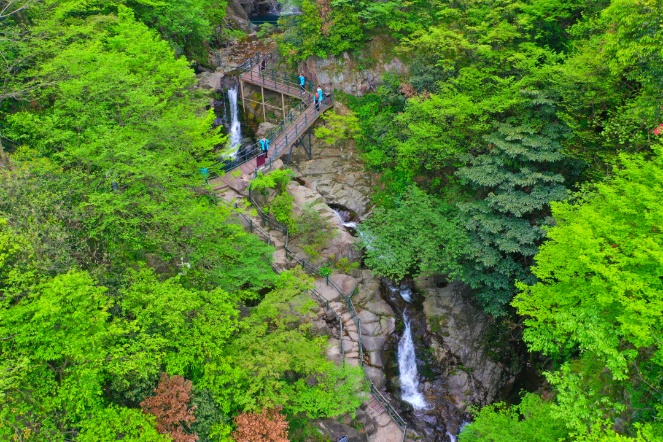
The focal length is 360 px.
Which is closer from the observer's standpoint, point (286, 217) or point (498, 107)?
point (498, 107)

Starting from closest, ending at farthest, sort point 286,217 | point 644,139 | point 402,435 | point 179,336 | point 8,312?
1. point 8,312
2. point 179,336
3. point 644,139
4. point 402,435
5. point 286,217

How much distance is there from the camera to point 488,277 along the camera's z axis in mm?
16719

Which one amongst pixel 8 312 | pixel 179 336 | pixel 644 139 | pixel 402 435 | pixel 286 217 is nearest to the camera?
pixel 8 312

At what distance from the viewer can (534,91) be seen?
16422 millimetres

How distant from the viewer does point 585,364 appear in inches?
432

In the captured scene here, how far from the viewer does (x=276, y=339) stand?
12836 mm

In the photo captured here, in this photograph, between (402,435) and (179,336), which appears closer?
(179,336)

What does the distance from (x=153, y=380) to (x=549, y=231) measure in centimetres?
1301

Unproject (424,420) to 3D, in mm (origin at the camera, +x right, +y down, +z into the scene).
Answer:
(4424, 9476, 17016)

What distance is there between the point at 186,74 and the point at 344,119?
10.9 metres

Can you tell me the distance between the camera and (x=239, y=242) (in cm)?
1638

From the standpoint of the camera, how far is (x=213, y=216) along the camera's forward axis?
15.0 meters

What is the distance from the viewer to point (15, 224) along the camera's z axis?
9.45 metres

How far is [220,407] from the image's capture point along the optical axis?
37.8 feet

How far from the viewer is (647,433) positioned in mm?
7543

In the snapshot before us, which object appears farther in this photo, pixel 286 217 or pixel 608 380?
pixel 286 217

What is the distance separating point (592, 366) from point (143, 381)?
1316 cm

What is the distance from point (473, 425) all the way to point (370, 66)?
23717 millimetres

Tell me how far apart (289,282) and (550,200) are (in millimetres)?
11688

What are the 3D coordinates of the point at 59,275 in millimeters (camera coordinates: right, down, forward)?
(-6983, 1412, 9195)

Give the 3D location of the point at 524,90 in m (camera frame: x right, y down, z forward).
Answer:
(8.92, -6.03, 16.53)

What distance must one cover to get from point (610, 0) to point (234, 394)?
22.4 metres
